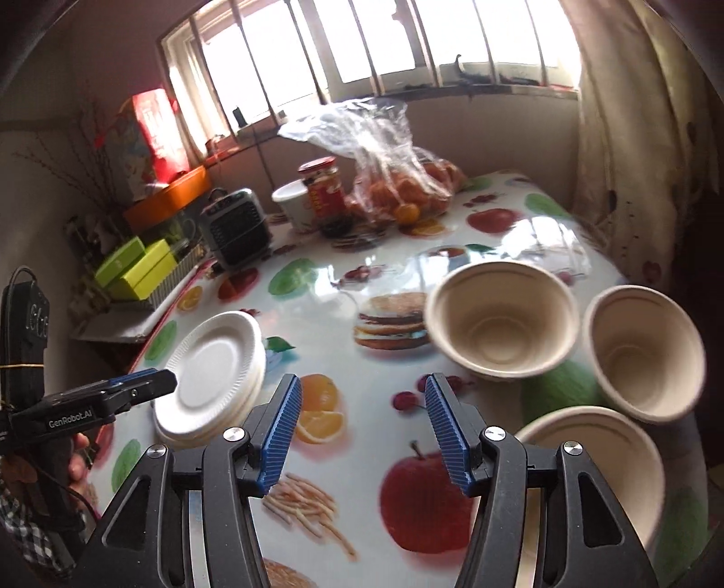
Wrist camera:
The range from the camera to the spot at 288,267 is 17.3 in.
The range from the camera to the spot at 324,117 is 16.9 in.
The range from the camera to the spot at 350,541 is 5.7 in.
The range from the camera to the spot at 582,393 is 6.7 in.
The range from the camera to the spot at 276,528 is 6.2 in.
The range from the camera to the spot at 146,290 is 20.2 in.
